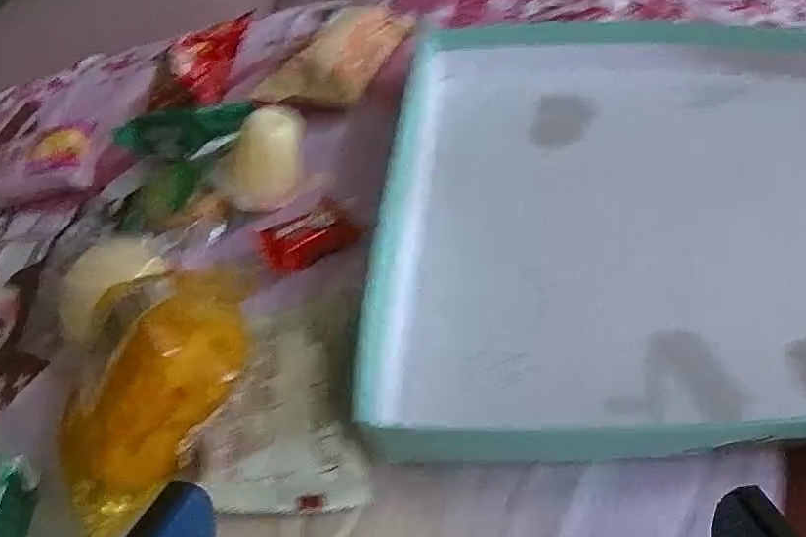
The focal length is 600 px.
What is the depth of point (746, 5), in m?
0.299
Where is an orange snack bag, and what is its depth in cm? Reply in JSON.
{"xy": [166, 393], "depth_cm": 17.4}
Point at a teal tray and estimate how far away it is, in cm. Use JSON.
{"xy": [721, 433], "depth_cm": 15.4}
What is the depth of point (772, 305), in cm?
18.2
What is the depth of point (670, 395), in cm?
17.2
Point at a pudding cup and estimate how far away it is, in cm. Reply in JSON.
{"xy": [268, 153], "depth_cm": 25.9}
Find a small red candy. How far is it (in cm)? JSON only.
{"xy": [308, 237], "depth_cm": 23.7}
